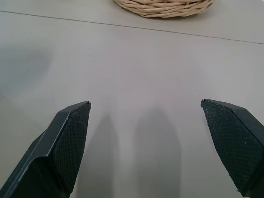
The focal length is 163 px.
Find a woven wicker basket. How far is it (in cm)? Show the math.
Location: (163, 7)
Edges: (125, 9), (207, 9)
Size in pixels = 207 - 125 = 82 px
Actual size ≈ 12.5 cm
Distance = focal length · actual size / size in pixels = 163 · 12.5 / 82 = 24.8 cm
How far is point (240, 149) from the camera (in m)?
0.066
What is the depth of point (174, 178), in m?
0.099
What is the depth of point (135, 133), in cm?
11.7
